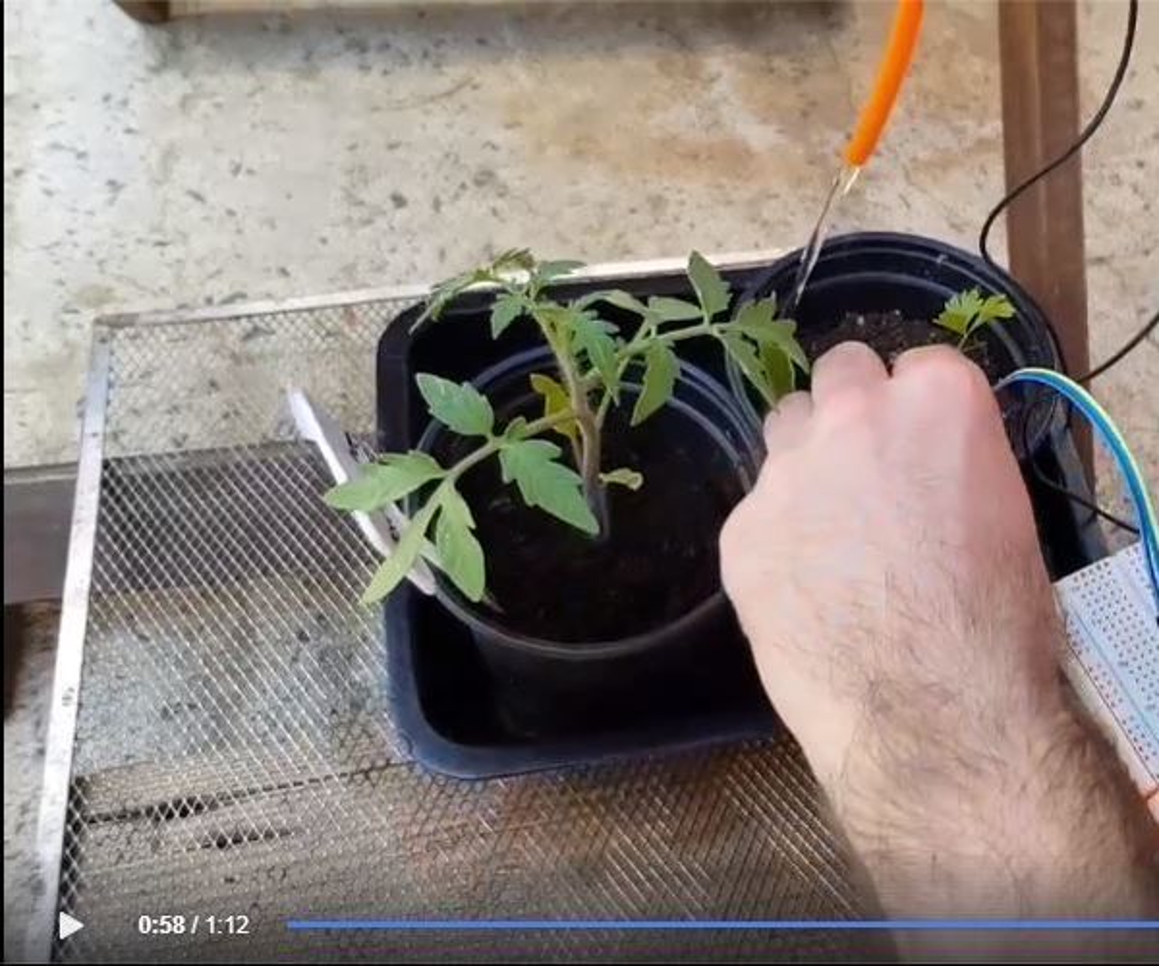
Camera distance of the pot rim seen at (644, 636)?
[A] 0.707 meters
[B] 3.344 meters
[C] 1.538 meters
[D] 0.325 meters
A
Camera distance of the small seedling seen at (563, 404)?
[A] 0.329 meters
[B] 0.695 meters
B
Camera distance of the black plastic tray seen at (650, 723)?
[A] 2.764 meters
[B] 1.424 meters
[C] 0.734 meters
C
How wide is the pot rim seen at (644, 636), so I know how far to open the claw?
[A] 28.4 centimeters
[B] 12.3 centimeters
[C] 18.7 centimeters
B
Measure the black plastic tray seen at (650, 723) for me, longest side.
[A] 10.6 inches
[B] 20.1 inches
A
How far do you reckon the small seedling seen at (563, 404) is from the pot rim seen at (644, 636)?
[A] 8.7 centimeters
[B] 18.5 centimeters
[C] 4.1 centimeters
A
